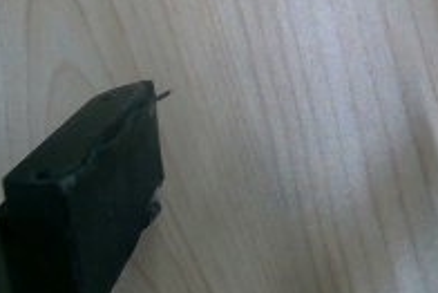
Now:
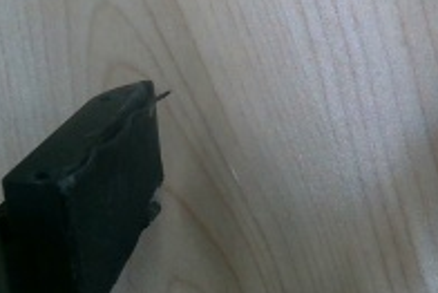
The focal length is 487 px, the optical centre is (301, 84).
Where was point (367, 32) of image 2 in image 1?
[318, 96]
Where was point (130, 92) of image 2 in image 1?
on the gripper
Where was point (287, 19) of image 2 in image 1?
[241, 82]
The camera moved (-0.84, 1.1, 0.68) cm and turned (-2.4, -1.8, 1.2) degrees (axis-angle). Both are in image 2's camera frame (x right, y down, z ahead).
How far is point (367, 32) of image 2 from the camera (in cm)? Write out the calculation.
Match in image 1: (318, 96)
Lens distortion: small
Corrected for the turn = (318, 96) rotated by (2.4, 1.8, -1.2) degrees = (333, 75)
Shift in y = 75 - 32 = 43 px
Pixels from centre = 75 - 84 = -9 px
Depth = (focal length * move down - pixels from centre * move ahead) / shift = (487 * 1.1 - (-9) * 0.68) / 43 = (535.7 - (-6.12)) / 43 = 541.82 / 43 = 12.6 cm
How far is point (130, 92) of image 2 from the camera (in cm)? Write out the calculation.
Match in image 1: it moves with the camera, so can't triangulate
Estimated depth ~ 8.6 cm
